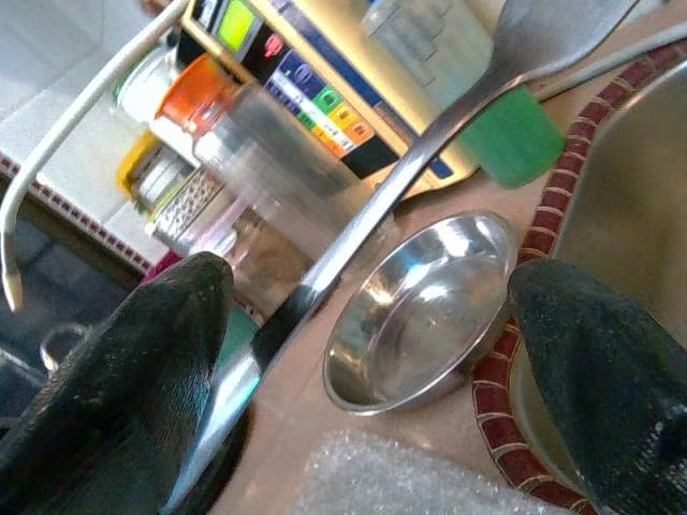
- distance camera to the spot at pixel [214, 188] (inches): 17.3
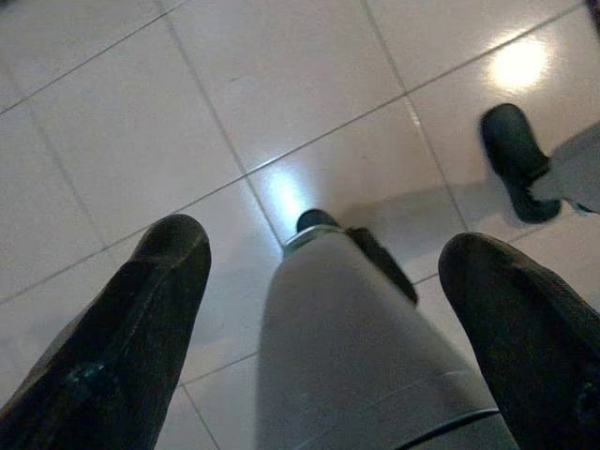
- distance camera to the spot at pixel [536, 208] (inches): 22.1
